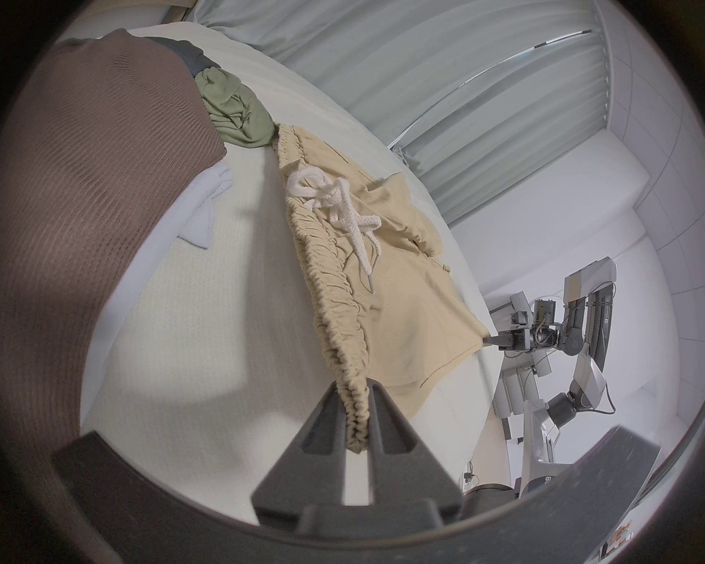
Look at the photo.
camera depth of the surface at x=229, y=407	7.4 cm
the surface at x=305, y=122 z-depth	30.1 cm
line length the surface at x=203, y=302 to the surface at x=224, y=293	1.4 cm
camera proximity the surface at x=224, y=293 vs the surface at x=524, y=279	the surface at x=224, y=293
